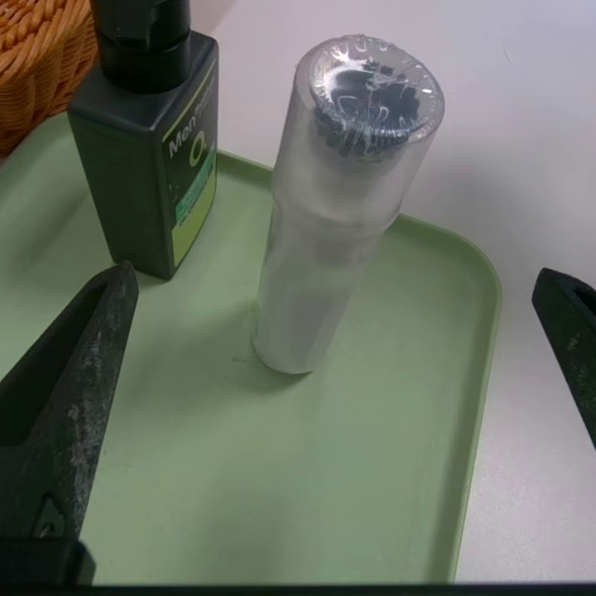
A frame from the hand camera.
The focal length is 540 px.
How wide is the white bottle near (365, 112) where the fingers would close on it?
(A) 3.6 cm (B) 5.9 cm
A

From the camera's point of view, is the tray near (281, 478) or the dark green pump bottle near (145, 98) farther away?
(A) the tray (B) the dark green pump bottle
A

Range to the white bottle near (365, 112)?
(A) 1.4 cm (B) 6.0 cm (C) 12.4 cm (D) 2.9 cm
C

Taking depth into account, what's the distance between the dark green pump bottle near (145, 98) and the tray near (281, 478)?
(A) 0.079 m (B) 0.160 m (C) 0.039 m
B

